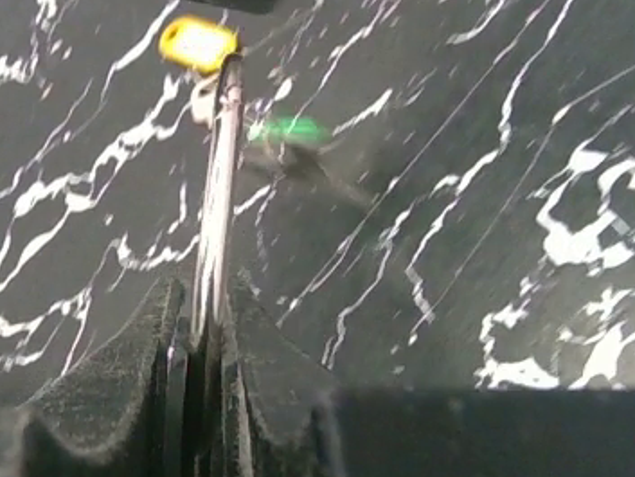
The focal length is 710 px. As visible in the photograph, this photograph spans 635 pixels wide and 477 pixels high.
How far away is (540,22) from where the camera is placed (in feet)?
0.893

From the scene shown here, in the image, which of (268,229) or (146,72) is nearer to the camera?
(268,229)

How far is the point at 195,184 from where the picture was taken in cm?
31.1

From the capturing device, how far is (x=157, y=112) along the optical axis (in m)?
0.332

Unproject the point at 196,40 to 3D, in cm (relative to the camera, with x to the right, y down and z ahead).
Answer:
(-5.8, -9.5, 33.0)

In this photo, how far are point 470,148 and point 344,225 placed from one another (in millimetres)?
54

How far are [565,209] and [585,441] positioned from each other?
22.6 cm

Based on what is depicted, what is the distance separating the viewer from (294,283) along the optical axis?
0.914 ft

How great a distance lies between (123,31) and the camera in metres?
0.360

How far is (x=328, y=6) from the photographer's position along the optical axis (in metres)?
0.312

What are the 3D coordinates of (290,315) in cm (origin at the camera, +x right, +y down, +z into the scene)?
(-1.1, 2.9, 27.5)

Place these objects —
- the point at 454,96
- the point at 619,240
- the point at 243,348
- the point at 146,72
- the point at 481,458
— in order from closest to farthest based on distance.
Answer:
the point at 481,458 < the point at 243,348 < the point at 619,240 < the point at 454,96 < the point at 146,72

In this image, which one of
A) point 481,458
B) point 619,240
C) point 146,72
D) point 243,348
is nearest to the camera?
point 481,458

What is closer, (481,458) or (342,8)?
(481,458)

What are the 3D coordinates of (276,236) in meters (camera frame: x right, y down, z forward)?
(-0.017, -0.001, 0.288)

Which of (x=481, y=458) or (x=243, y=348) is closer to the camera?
(x=481, y=458)

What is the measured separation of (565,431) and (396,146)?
0.249 metres

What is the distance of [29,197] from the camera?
0.350 m

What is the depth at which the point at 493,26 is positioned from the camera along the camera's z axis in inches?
10.98

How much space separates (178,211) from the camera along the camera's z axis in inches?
12.22

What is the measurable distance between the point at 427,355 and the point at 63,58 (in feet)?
0.835

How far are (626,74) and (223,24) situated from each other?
0.175m

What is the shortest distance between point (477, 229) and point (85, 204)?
185 mm
